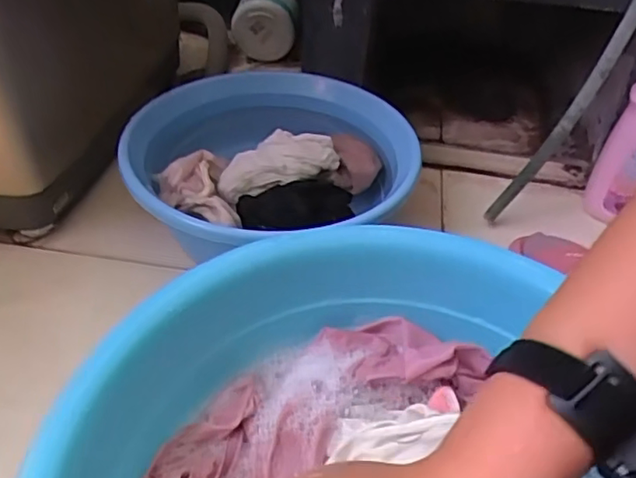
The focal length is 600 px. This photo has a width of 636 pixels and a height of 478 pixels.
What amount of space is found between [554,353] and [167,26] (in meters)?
0.996

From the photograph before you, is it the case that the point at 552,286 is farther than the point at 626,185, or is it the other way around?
the point at 626,185

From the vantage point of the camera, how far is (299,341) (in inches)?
21.16

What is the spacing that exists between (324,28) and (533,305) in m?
0.478

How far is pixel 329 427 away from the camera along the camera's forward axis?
48.1cm

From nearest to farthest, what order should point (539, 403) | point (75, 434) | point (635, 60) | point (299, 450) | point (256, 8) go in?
point (539, 403)
point (75, 434)
point (299, 450)
point (635, 60)
point (256, 8)

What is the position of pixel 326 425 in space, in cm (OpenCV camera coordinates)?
(0.7, 14.9, 48.1)

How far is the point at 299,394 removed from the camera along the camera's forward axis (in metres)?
0.495

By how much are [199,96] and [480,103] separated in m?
0.510

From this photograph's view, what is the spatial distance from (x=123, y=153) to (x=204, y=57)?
54.3cm

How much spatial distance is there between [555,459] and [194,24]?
106.0 centimetres

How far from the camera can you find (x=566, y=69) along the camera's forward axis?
37.94 inches

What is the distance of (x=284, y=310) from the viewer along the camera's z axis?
513 millimetres

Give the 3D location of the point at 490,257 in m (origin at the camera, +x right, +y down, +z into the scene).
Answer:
(0.148, 0.016, 0.515)

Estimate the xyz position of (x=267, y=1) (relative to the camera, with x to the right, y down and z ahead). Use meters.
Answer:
(-0.088, -0.411, 1.045)

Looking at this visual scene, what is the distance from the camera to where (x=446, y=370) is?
498mm

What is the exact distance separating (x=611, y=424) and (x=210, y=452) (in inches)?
11.76

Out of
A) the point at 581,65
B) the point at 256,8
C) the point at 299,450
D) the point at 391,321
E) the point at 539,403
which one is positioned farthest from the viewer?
the point at 256,8

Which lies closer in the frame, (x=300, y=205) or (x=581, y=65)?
(x=300, y=205)

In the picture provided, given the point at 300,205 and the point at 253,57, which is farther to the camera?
the point at 253,57

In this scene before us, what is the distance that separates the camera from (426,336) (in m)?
0.520

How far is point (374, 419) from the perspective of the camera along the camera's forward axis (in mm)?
484

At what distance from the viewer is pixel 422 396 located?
0.504m
